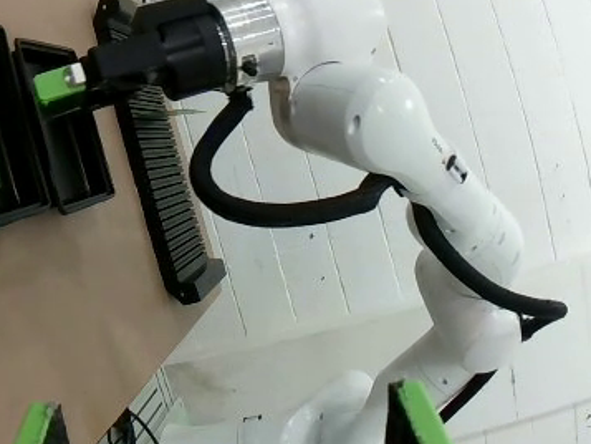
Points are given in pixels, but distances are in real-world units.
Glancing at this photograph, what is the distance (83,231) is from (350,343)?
4.864ft

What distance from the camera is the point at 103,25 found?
32.10 inches

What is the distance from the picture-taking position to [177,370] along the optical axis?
211.1cm

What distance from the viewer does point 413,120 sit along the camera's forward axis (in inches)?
19.40

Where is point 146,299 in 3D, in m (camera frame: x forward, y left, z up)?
(0.784, 0.200, -0.104)

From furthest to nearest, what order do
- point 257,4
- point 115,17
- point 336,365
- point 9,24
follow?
point 336,365
point 115,17
point 9,24
point 257,4

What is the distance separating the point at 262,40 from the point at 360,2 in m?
0.11

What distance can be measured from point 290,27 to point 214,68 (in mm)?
83

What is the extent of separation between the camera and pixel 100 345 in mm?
627

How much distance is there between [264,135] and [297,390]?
0.90 m

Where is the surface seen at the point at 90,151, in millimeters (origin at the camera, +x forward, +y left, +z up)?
(675, 242, 84)

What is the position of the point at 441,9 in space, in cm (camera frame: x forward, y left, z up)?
(192.3, -50.7, 72.2)

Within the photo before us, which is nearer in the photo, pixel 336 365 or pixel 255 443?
pixel 255 443

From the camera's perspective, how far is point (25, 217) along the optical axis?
21.29 inches

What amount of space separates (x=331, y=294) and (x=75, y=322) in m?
1.55

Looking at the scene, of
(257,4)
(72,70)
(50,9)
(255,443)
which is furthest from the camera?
(255,443)

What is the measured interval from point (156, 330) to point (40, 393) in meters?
0.29

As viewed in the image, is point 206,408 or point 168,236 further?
point 206,408

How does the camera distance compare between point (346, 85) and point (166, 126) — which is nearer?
point (346, 85)

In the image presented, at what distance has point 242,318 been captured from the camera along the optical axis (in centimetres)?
213.8

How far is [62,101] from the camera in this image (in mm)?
471

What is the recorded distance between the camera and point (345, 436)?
36.30 inches

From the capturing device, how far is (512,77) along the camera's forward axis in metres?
1.92
